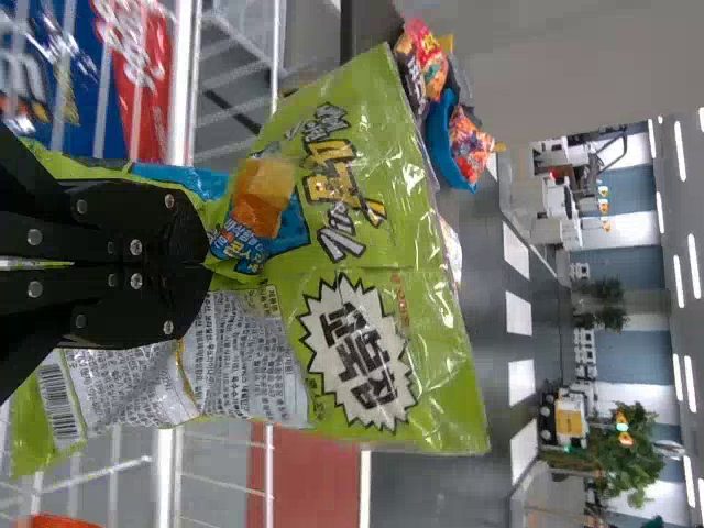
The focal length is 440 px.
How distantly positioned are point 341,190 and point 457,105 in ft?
4.235

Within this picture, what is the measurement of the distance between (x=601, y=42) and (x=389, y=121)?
59.14 inches

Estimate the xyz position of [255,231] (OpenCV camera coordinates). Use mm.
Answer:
(-38, -11, 165)

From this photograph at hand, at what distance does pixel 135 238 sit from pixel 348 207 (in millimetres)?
71

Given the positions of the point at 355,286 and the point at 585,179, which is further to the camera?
the point at 585,179

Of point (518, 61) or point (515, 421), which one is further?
point (515, 421)

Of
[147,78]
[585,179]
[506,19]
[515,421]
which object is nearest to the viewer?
[147,78]

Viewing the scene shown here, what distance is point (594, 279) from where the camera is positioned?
830.1cm

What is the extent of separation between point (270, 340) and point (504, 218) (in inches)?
226.96

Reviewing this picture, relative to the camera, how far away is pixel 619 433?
21.205 ft

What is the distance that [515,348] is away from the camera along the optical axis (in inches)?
217.61

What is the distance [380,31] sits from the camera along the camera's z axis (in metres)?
1.083

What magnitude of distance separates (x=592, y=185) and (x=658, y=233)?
139.9 centimetres

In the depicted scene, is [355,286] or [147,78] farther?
[147,78]

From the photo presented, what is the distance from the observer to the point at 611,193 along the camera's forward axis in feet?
26.064

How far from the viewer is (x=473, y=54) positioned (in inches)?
55.30

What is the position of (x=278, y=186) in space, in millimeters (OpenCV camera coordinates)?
(-30, -29, 165)

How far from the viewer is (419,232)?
0.518 feet

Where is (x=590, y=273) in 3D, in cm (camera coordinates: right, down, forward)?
(451.6, 23.2, 835.0)

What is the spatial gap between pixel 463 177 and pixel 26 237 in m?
1.346

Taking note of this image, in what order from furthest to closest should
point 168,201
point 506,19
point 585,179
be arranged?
point 585,179 > point 506,19 > point 168,201

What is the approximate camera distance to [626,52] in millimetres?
1347

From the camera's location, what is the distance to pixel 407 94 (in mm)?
1132
